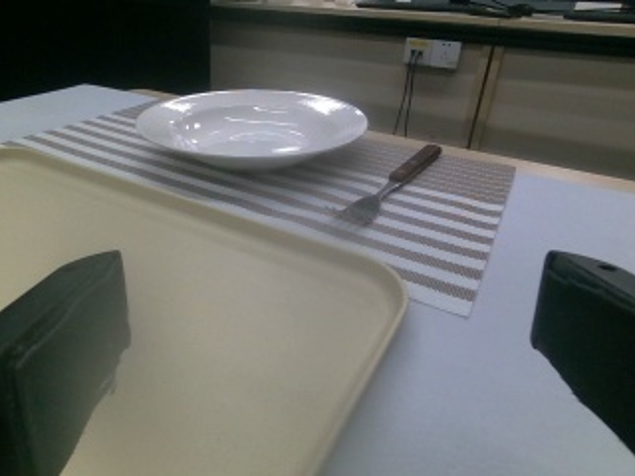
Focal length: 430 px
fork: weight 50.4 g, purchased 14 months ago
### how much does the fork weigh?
50.4 g

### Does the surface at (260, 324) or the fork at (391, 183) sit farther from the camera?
Farther: the fork at (391, 183)

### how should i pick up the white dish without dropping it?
grip it firmly by the rim and keep it level as you lift.

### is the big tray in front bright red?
no, it's a pale cream or yellow

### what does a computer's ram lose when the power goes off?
the data stored in it

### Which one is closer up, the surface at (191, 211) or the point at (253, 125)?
The surface at (191, 211) sits closer.

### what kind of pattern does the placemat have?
stripes

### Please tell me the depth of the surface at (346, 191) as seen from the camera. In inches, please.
The camera is 13.8 inches from the surface at (346, 191).

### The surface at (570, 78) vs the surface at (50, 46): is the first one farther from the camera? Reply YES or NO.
YES

